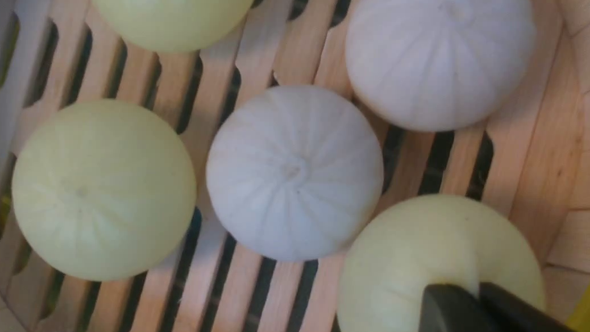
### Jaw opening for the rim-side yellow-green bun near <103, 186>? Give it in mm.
Around 52 millimeters

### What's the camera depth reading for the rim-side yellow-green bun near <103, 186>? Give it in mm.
Around 141 millimeters

